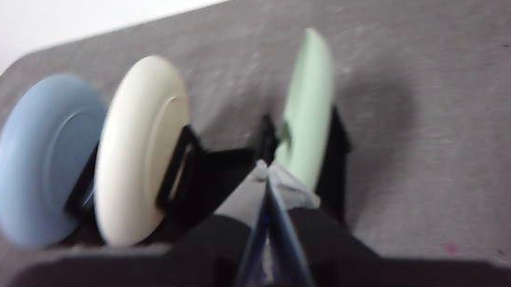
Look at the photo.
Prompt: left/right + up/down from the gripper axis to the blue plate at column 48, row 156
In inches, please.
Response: left 9.1 inches / down 5.8 inches

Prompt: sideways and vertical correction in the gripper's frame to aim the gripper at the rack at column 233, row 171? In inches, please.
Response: left 1.6 inches / down 7.9 inches

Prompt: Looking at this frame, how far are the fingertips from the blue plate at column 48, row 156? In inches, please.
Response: 15.3 inches

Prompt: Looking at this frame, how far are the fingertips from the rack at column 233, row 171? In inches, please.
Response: 15.2 inches

